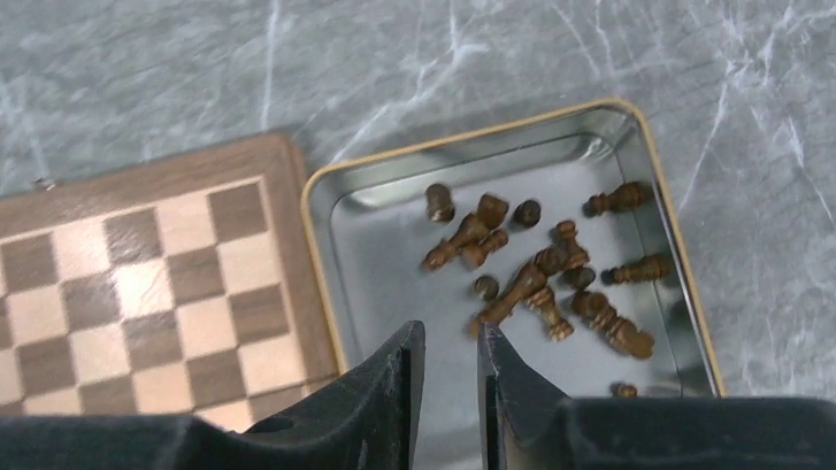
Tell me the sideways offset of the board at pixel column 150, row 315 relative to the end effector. 0.174 m left.
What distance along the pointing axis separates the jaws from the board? 0.079 m.
